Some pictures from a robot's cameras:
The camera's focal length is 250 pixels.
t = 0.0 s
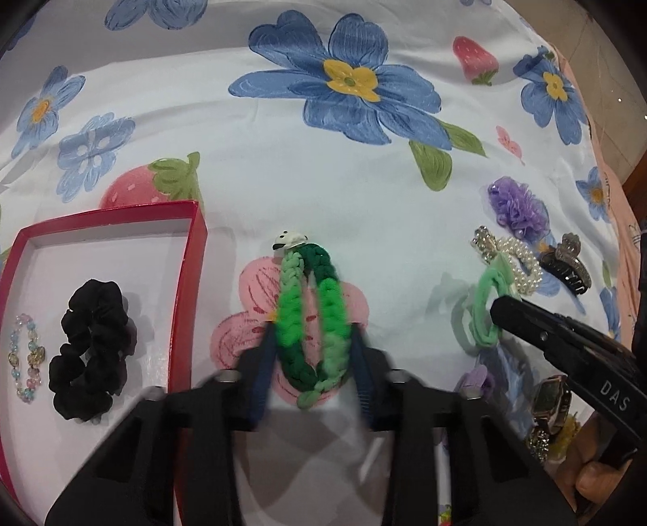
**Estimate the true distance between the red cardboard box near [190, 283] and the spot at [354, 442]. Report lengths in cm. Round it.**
12 cm

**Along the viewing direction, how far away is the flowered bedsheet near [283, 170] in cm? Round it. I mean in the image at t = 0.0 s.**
17 cm

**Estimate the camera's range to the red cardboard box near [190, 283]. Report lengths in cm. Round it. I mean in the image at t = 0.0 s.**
12 cm

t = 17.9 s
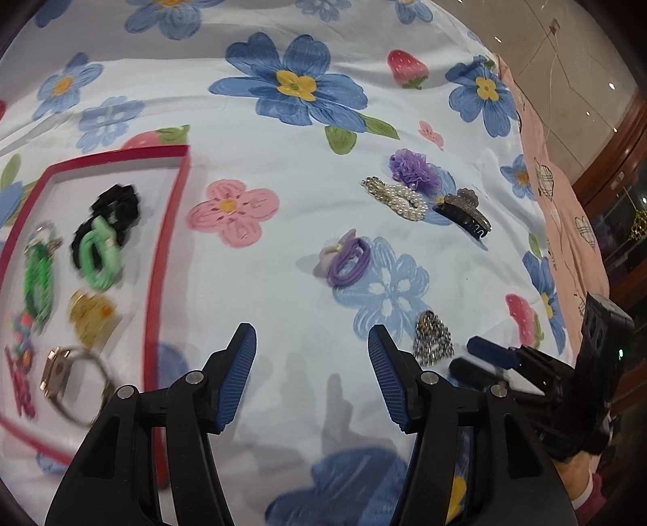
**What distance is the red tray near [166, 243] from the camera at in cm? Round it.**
17 cm

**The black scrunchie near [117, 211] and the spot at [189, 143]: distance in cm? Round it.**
12 cm

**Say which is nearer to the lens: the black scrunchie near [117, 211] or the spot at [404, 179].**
The black scrunchie near [117, 211]

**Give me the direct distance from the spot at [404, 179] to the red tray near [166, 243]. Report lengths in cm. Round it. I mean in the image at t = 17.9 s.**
31 cm

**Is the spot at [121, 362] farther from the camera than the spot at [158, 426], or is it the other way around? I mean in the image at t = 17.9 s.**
The spot at [121, 362]

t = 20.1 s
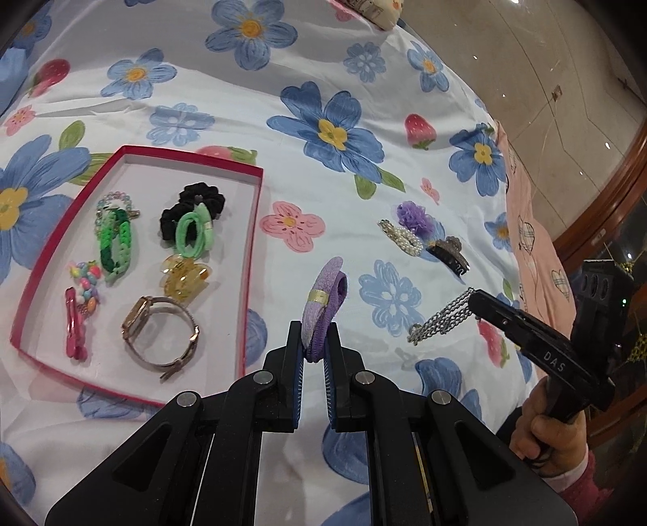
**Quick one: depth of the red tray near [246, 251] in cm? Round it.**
25 cm

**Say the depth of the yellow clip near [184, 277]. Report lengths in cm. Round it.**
19 cm

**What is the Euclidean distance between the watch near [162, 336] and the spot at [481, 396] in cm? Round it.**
40 cm

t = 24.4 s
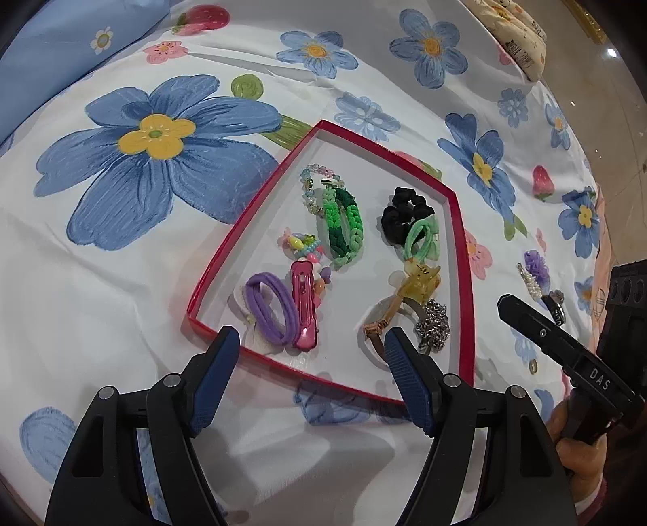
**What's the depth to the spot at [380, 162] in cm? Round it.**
31 cm

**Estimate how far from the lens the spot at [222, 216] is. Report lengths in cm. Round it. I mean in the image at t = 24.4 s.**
18 cm

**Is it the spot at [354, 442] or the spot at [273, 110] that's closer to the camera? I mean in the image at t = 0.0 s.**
The spot at [354, 442]

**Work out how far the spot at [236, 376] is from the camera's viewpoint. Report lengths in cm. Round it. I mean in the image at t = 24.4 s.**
13 cm

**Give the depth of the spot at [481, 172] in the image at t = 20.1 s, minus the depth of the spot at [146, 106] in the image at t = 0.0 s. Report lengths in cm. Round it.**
44 cm

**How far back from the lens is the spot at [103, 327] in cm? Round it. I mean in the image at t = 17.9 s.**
12 cm

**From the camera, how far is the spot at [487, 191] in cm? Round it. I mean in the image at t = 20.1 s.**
62 cm

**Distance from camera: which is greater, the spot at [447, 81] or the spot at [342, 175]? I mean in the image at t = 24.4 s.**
The spot at [447, 81]

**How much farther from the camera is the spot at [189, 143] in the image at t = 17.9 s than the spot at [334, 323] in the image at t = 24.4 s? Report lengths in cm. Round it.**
6 cm

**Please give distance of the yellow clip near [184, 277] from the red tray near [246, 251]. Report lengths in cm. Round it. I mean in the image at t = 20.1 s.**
8 cm

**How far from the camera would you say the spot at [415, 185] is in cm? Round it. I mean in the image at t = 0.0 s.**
18 cm

